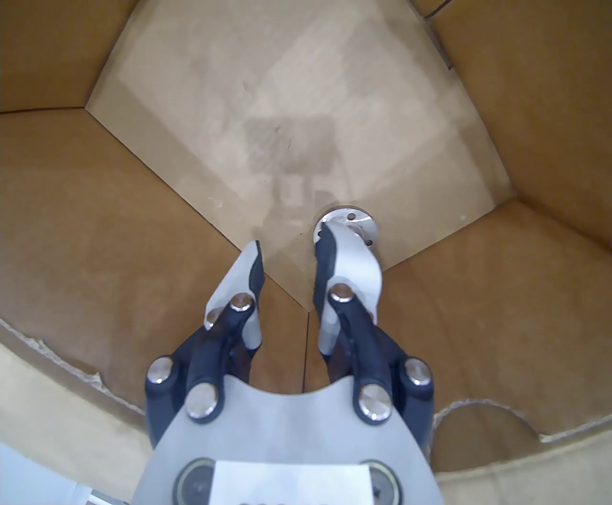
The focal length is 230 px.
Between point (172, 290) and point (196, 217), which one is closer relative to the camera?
point (172, 290)

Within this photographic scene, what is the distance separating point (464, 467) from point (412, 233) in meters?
0.156

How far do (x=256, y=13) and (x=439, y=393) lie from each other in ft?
0.826

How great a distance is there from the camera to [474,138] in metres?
0.154

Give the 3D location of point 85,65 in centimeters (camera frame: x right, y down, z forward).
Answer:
(-14.7, -12.4, 14.5)

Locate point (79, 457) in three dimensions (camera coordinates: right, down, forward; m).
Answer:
(-0.127, 0.127, 0.115)

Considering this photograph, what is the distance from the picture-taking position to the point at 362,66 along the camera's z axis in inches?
5.63

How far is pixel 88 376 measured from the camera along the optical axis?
0.098 meters

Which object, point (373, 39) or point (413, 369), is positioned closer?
point (413, 369)

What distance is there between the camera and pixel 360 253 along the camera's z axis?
3.78 inches

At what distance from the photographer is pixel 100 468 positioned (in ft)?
0.393

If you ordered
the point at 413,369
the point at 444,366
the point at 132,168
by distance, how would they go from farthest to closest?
1. the point at 132,168
2. the point at 444,366
3. the point at 413,369

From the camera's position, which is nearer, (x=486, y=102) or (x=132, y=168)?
(x=486, y=102)

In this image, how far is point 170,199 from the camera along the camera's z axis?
0.198 metres

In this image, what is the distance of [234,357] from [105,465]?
13.5 centimetres

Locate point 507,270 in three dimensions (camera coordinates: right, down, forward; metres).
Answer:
(0.137, 0.018, 0.136)

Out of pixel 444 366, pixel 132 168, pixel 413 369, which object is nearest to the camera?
pixel 413 369

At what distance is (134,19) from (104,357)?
21.3cm

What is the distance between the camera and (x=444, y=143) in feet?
0.519

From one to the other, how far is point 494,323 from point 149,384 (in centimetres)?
16.8

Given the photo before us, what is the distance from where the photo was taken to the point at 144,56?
15.3cm

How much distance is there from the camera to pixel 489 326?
0.404 ft

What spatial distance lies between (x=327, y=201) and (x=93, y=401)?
187 mm
